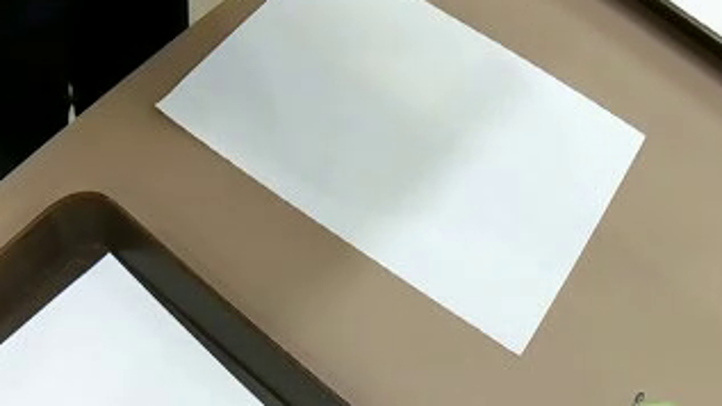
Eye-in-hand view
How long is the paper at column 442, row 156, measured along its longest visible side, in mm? 296 mm
